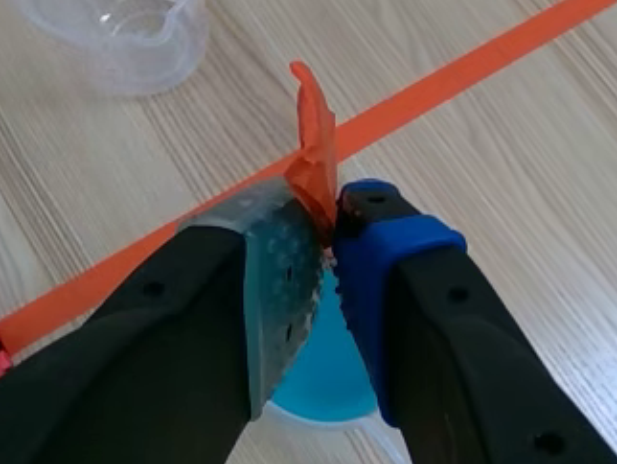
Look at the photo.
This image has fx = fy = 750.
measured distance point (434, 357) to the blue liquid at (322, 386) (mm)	308
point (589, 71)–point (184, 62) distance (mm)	250
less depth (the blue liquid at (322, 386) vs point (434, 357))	point (434, 357)
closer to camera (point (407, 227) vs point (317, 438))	point (407, 227)
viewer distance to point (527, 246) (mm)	427
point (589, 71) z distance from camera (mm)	458
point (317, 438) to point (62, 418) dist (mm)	341
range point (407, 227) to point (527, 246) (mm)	339
